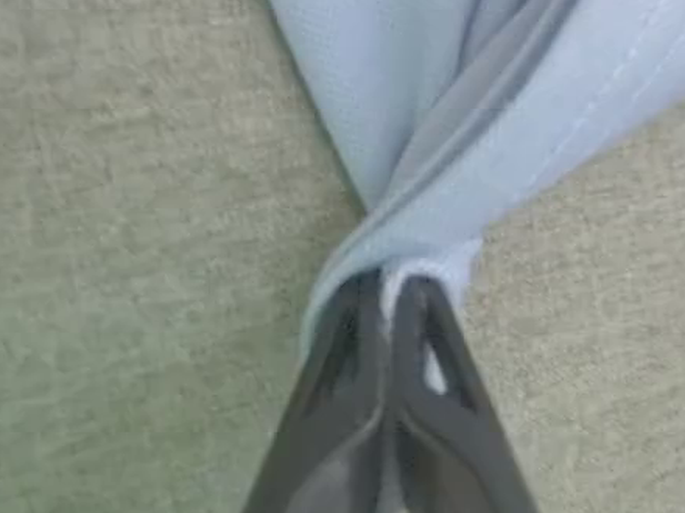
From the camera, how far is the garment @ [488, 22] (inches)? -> 4.6 inches
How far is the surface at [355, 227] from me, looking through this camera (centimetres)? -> 11.8 centimetres
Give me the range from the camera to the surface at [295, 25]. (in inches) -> 4.4 inches
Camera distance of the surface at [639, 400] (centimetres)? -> 13.9 centimetres
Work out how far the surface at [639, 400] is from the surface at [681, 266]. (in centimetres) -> 2.6 centimetres
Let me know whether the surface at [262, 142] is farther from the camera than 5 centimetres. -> yes
